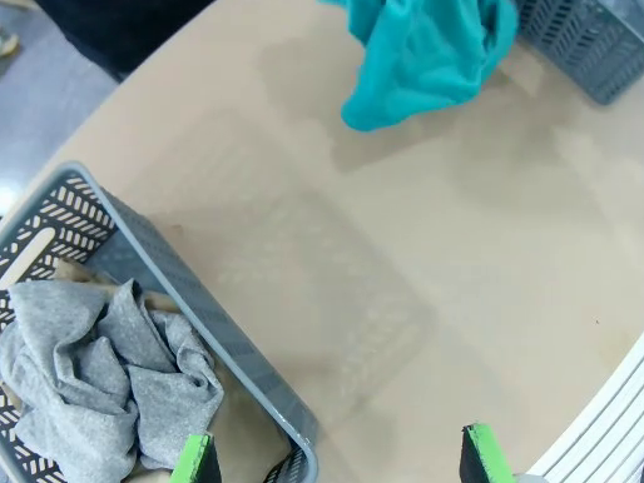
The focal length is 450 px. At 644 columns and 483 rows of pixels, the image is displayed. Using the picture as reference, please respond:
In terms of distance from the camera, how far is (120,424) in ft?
0.831

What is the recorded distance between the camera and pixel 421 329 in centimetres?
39.3

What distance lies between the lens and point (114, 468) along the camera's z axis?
25.3cm

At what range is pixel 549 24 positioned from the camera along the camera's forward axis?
15.19 inches

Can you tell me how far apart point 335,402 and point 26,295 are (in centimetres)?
27.3

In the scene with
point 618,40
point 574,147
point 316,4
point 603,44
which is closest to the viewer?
point 618,40

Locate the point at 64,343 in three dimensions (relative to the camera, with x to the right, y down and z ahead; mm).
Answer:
(-175, 67, 270)

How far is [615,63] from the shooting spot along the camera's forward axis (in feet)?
1.145

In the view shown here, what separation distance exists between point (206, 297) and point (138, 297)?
0.221ft

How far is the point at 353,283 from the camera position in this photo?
1.333 ft

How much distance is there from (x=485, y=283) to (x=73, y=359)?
34.7 centimetres

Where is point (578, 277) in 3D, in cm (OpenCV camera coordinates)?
(24.6, 3.1, 38.8)

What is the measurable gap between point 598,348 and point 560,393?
0.058 metres

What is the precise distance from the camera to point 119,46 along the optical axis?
0.551 meters

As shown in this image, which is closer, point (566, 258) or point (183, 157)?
point (566, 258)

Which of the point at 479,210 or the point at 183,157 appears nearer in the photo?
the point at 479,210

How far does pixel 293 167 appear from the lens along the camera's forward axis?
1.414ft

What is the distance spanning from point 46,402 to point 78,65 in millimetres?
1646

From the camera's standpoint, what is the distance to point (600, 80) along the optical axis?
38.7 centimetres

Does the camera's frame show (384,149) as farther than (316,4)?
No

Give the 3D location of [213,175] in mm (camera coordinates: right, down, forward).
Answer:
(-106, -65, 437)

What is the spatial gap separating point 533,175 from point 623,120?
143mm

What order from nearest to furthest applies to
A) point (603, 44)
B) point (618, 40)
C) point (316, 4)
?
1. point (618, 40)
2. point (603, 44)
3. point (316, 4)
